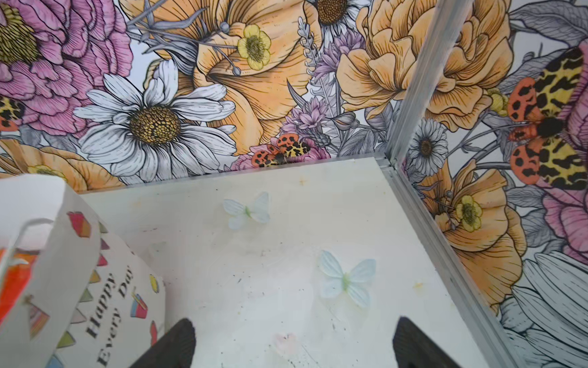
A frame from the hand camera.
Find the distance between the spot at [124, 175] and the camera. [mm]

I'd estimate 550 mm.

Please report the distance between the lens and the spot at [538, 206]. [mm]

Roughly 317 mm.

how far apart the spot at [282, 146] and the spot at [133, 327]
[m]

It's about 0.437 m.

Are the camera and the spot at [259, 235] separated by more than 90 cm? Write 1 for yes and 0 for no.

0

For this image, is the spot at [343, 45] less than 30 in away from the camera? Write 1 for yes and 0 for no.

1

